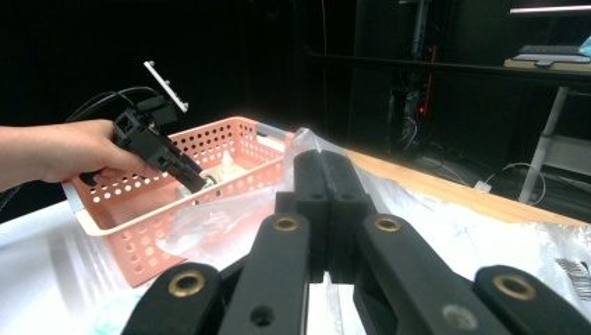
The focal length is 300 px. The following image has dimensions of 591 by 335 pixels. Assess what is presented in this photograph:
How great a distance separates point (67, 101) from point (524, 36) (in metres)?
1.968

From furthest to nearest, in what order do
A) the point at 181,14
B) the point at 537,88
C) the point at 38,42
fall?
the point at 537,88, the point at 181,14, the point at 38,42

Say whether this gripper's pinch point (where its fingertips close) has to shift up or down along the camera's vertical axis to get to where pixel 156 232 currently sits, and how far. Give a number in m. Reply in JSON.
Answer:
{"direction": "down", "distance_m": 0.062}

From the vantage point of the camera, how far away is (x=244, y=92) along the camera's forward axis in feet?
4.739

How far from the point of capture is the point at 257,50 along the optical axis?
56.19 inches

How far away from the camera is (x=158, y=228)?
316mm

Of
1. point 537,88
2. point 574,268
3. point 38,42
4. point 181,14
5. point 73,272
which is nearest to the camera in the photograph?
point 574,268

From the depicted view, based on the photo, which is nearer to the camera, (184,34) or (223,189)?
(223,189)

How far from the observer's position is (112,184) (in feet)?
1.531

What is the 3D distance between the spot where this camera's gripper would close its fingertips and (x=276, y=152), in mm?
401

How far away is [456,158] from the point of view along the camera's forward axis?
1.841 m

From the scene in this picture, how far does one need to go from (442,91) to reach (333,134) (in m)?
0.789

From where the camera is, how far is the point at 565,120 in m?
1.286

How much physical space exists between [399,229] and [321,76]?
152.3 centimetres

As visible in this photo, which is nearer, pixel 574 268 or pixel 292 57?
pixel 574 268

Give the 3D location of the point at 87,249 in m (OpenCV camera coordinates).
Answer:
(-0.268, 0.105, 0.388)

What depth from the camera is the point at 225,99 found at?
4.507ft

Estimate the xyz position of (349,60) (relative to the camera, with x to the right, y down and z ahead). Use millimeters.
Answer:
(224, -439, 1249)

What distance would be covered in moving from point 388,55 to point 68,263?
152.9 centimetres

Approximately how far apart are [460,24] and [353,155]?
5.132 ft

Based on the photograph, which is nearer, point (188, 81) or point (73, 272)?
point (73, 272)

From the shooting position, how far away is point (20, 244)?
0.402 metres

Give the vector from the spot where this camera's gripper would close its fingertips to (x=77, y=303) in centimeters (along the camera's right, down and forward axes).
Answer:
(-23.4, 13.5, 19.9)

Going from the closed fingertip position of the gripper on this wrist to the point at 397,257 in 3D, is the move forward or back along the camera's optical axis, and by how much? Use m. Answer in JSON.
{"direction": "back", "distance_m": 0.051}

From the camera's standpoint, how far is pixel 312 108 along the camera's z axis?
5.144 feet

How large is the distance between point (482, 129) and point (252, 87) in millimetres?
1259

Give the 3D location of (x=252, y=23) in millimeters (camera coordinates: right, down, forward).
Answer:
(-188, -648, 1358)
